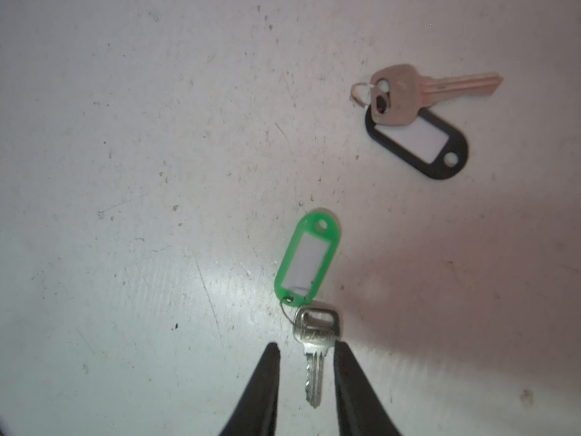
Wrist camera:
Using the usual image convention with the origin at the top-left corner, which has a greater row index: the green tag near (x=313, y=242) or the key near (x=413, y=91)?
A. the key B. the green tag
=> B.
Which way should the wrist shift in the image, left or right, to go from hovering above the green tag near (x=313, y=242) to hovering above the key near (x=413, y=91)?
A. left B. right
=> B.
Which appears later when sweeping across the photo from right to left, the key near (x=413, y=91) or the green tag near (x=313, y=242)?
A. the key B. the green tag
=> B.
